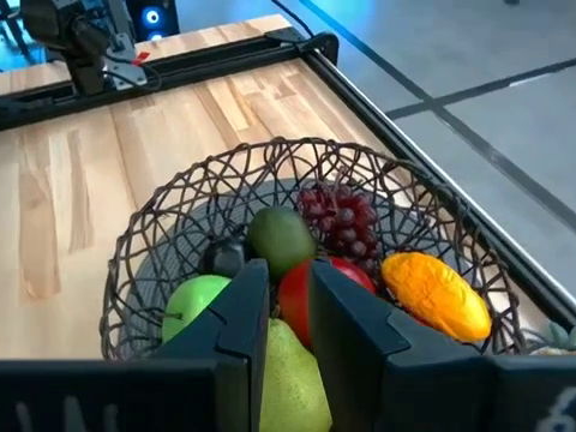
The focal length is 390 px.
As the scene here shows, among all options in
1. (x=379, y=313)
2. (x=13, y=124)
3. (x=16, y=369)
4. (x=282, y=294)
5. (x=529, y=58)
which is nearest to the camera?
(x=16, y=369)

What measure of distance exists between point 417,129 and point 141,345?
1.91 m

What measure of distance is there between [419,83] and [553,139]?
0.72m

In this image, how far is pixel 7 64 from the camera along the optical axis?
6.725 ft

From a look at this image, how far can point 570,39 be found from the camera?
2.57 m

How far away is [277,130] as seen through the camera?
0.60 metres

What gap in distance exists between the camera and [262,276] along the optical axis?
9.3 centimetres

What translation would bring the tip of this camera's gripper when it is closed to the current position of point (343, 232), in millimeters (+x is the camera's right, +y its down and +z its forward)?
(50, -3, 269)

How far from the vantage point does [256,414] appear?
0.247 feet

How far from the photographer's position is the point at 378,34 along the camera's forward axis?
264.3cm

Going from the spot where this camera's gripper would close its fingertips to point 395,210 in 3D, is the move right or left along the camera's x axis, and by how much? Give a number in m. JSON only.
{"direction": "right", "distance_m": 0.105}

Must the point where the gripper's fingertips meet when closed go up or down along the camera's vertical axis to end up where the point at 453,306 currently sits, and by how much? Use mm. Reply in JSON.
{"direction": "down", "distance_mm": 47}

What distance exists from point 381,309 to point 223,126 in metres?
0.56

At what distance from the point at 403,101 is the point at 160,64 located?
170.5 cm

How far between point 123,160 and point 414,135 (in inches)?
65.55

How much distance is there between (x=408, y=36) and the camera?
2613 millimetres

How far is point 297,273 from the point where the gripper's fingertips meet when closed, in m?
0.23

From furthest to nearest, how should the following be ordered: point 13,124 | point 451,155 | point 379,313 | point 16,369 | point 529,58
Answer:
point 529,58 → point 451,155 → point 13,124 → point 379,313 → point 16,369

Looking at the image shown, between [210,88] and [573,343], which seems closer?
[573,343]

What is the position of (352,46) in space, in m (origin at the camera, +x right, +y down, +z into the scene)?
(0.407, -1.086, 2.534)

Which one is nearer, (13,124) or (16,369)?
(16,369)

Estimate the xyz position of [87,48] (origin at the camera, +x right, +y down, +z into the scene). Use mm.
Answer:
(-293, -245, 548)

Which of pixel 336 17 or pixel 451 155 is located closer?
pixel 451 155

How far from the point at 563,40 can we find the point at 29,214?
10.228ft

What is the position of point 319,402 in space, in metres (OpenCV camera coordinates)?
(0.022, 0.129, 0.273)

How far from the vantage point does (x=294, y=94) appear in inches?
26.06

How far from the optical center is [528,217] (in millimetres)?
1630
